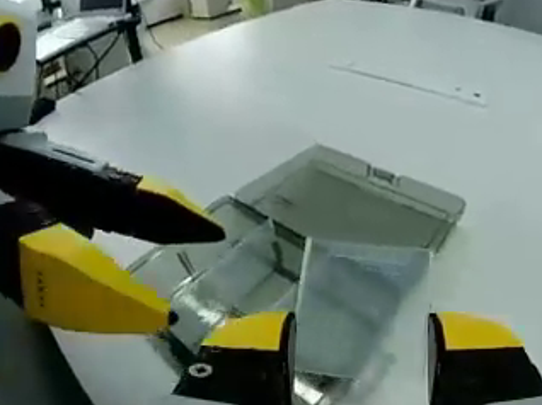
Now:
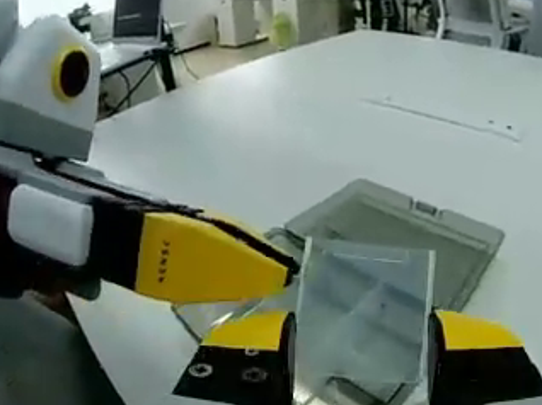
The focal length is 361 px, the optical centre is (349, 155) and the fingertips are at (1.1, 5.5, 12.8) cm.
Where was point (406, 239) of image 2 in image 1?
[360, 206]
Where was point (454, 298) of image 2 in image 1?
[410, 268]
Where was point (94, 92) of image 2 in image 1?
[28, 65]
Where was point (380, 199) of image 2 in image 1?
[337, 166]
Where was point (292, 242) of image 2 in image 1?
[240, 211]
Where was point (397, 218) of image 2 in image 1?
[353, 185]
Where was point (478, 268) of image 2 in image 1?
[436, 237]
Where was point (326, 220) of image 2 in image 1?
[277, 188]
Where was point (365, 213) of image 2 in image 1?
[319, 180]
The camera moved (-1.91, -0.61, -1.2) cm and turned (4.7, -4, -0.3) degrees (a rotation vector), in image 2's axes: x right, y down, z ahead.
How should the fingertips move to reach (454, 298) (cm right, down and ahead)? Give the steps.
Match in image 1: (410, 268)
Lens distortion: too large to triangulate
Depth by eye ≈ 24.4 cm
Right of the camera ≈ 7.8 cm
Down from the camera ≈ 10.6 cm
Offset = (right, down, depth) - fingertips = (7.8, 10.6, 24.4) - (1.1, 5.5, 12.8) = (6.7, 5.1, 11.6) cm
Between the fingers? no
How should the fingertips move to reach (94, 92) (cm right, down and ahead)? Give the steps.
Match in image 1: (28, 65)
Lens distortion: too large to triangulate
Depth by eye ≈ 15.1 cm
Right of the camera ≈ -13.2 cm
Down from the camera ≈ -3.3 cm
Offset = (right, down, depth) - fingertips = (-13.2, -3.3, 15.1) - (1.1, 5.5, 12.8) = (-14.3, -8.8, 2.3) cm
Between the fingers? no
